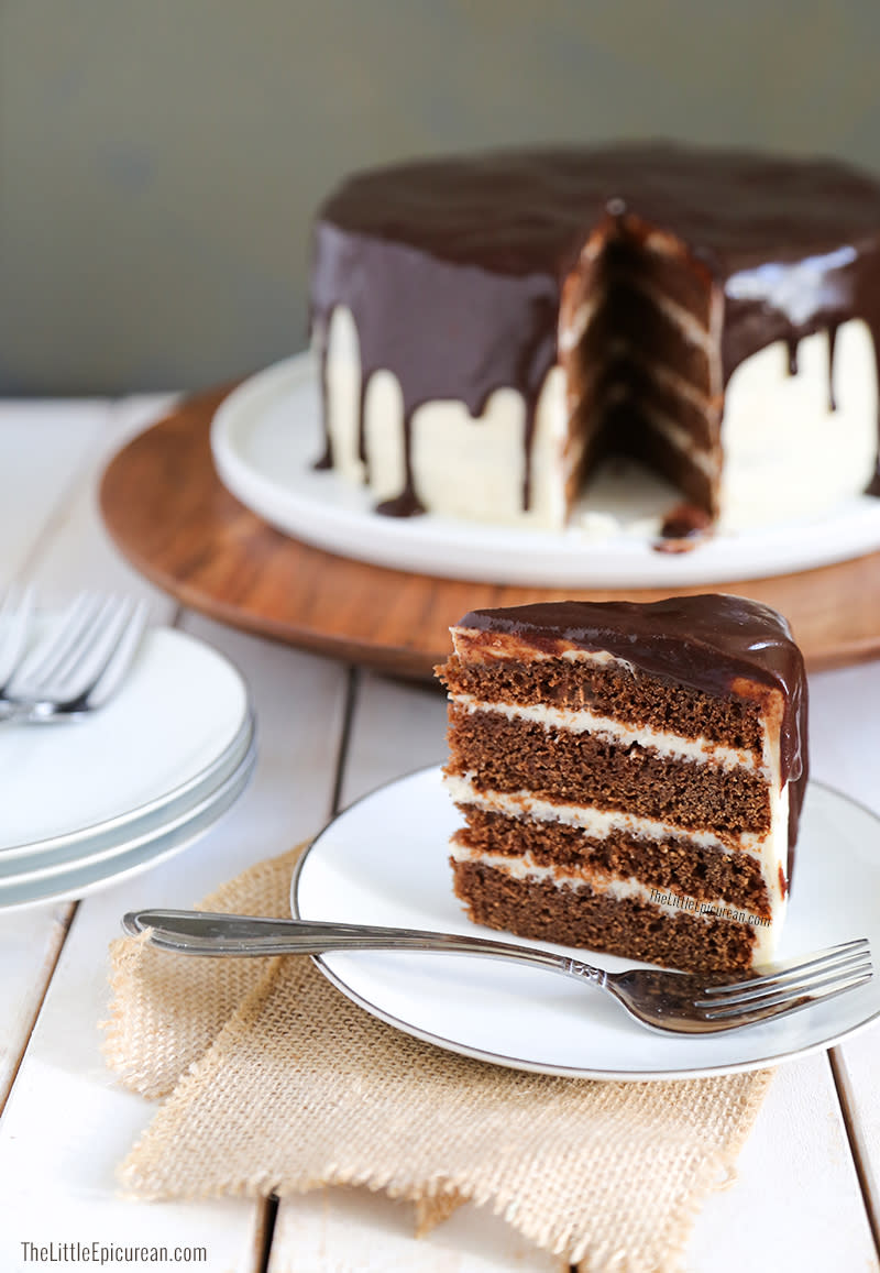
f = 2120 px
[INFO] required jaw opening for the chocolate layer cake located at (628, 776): 11 cm.
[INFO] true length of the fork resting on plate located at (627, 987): 18 cm.
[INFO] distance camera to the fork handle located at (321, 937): 52 cm.
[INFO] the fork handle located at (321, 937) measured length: 12 cm.
